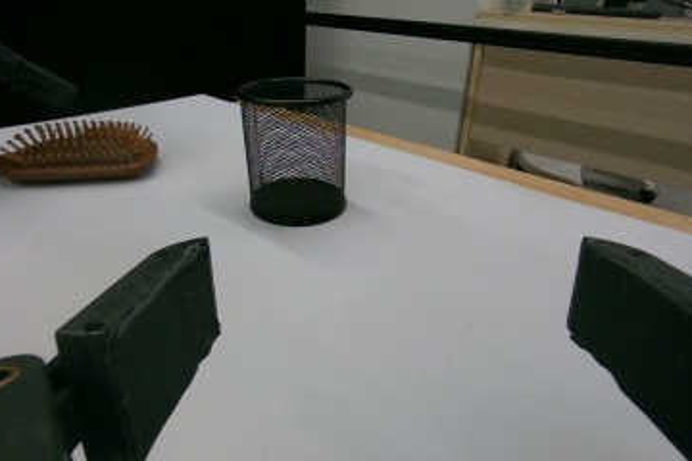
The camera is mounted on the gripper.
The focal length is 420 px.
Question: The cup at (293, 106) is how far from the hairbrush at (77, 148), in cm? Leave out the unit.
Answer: 25.1

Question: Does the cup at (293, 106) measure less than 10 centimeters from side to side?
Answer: Yes

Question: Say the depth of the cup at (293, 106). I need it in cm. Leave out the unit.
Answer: 28.5

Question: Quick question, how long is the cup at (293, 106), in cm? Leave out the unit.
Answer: 12.7

